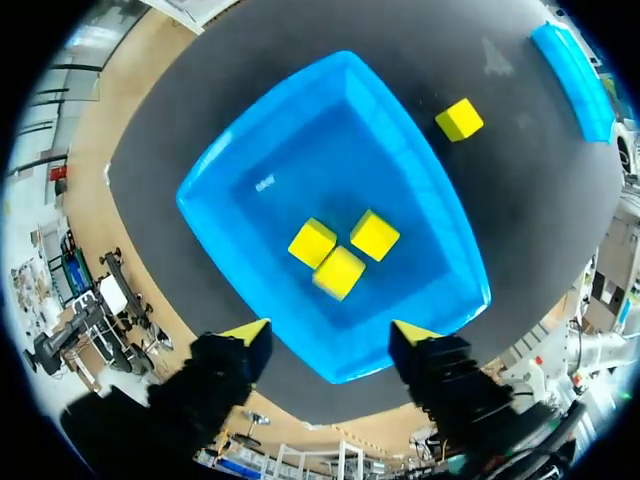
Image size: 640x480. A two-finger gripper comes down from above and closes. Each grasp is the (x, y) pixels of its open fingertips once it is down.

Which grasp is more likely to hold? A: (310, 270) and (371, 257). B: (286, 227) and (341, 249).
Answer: A

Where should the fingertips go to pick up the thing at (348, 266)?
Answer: [[295, 217], [359, 281]]

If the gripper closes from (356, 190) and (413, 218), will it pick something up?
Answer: No

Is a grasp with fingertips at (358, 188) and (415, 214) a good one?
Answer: No

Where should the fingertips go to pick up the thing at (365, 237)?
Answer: [[349, 214], [394, 247]]

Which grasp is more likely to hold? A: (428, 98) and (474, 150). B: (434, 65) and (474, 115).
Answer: A

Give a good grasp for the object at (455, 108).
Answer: [[434, 96], [474, 148]]

